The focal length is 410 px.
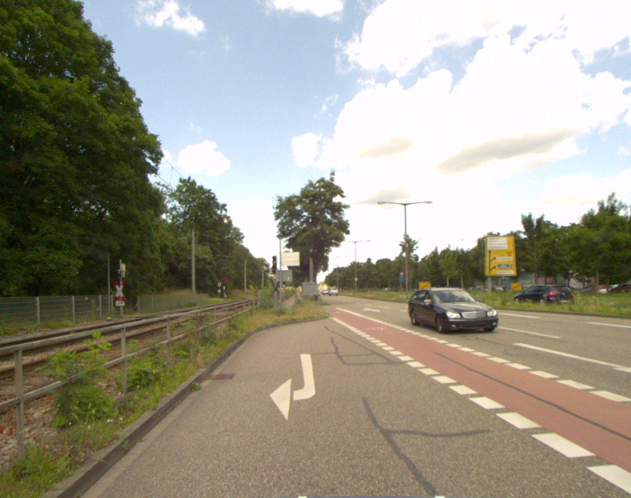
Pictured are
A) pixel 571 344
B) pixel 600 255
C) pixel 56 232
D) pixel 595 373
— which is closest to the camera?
pixel 595 373

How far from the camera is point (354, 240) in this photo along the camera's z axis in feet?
248

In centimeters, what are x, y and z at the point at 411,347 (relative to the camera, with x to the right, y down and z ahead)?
(256, 263, 1064)

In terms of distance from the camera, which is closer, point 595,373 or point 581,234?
point 595,373

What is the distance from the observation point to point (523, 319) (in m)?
17.5

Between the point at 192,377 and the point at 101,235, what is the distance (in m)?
20.8

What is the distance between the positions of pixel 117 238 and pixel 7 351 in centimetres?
1659

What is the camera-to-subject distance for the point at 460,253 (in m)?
63.8

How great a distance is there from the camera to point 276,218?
39510 millimetres

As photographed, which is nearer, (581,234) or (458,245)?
(581,234)

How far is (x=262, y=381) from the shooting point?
24.1ft

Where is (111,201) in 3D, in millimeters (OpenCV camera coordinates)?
(-11758, -2706, 23482)

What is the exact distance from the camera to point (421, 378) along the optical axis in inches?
280

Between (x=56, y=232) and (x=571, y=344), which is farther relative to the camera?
(x=56, y=232)

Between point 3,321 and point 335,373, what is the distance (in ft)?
63.6

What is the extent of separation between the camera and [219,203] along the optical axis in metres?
66.5

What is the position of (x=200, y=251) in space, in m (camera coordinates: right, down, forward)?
(-16.00, 0.41, 56.34)

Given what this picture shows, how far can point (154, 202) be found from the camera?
27543 millimetres

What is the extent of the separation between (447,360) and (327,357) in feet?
9.14

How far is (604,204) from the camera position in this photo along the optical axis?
1772 inches

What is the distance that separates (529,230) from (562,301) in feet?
91.0

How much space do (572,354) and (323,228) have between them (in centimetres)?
3012

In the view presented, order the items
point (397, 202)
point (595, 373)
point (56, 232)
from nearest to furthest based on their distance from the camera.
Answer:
point (595, 373), point (56, 232), point (397, 202)
